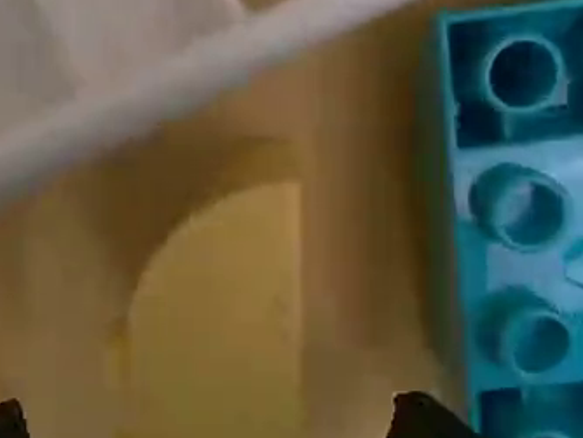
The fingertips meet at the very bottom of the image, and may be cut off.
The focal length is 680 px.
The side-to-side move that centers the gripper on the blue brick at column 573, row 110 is 4.7 centimetres to the right.
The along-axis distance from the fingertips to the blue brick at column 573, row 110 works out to 1.3 centimetres.
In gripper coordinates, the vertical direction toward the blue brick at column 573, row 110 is up.
